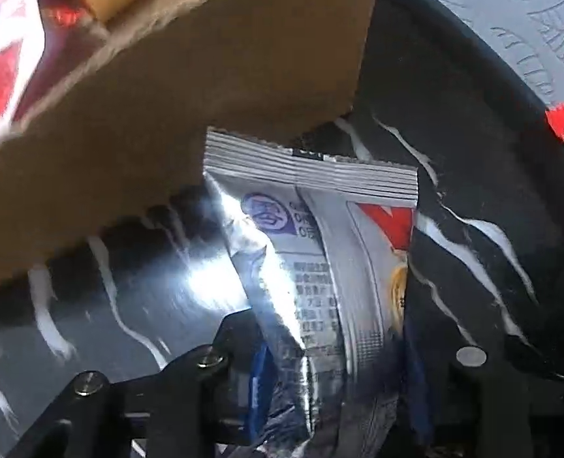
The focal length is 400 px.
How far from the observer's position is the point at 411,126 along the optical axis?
122mm

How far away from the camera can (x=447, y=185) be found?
0.118 m

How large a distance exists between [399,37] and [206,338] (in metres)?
0.120

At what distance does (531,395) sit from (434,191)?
0.070m

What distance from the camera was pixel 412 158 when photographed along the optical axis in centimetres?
12.0

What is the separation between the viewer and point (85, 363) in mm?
114

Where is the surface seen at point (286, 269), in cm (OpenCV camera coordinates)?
(0.1, 0.9, 8.4)

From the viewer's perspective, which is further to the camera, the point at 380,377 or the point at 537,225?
the point at 537,225

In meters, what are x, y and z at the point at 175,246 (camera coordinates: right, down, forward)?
(-0.032, 0.006, 0.118)

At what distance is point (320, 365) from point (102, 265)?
0.077 metres

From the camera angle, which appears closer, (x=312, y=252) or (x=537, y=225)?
(x=312, y=252)

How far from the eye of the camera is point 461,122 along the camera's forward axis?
0.121m

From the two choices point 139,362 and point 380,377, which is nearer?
point 380,377

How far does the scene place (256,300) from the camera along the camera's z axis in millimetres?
84

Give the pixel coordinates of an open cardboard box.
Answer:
[140,140]

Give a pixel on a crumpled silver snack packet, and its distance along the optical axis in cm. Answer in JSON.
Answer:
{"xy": [329, 257], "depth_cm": 9.0}

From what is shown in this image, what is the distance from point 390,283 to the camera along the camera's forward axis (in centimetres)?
9.4

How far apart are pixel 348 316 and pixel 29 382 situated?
0.114 metres

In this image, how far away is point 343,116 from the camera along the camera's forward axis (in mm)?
124
